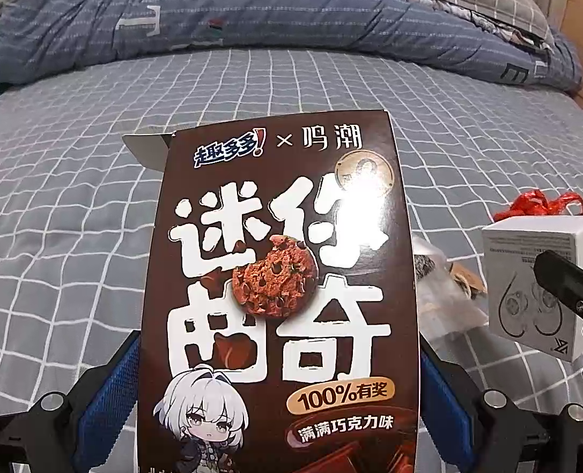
How distant is point (59, 135) from point (63, 156)? Report lengths in centimetres. Reply in plain English.
Best guess: 9.1 cm.

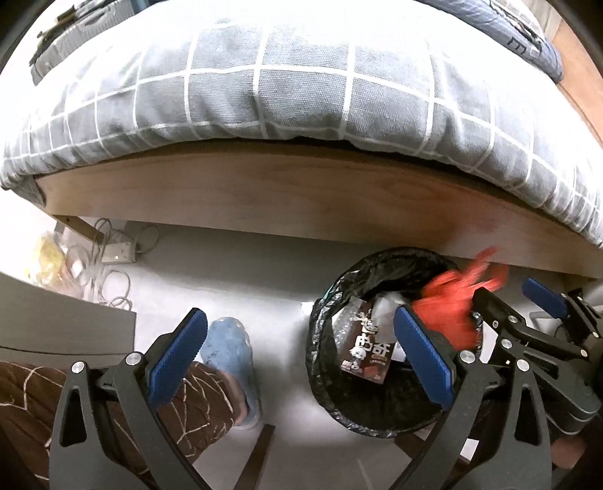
How distant is point (147, 256) from point (340, 320)? Report lengths in centimetres. Reply in plain English.
Best guess: 55.9 cm.

